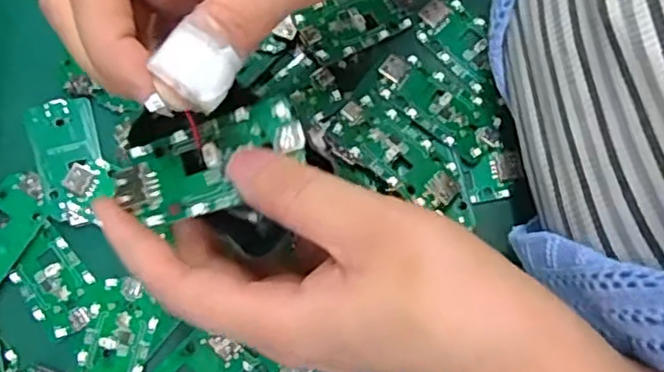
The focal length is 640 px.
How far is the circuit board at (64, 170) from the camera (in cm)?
31.0
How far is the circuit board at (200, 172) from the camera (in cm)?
21.2
